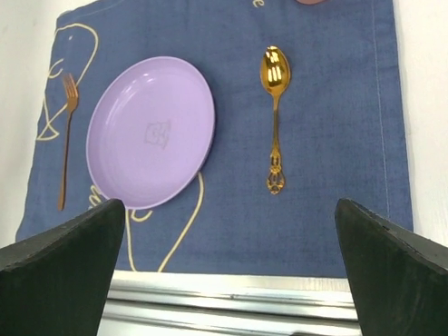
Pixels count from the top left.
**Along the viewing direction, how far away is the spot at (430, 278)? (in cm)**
Around 7.8 centimeters

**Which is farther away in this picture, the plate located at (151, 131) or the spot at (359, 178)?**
The plate located at (151, 131)

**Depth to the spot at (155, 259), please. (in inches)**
Around 17.0 inches

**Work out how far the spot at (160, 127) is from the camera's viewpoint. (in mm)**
Around 466 millimeters

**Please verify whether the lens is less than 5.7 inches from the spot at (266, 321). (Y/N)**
N

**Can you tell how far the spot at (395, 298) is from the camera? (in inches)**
Around 3.7 inches

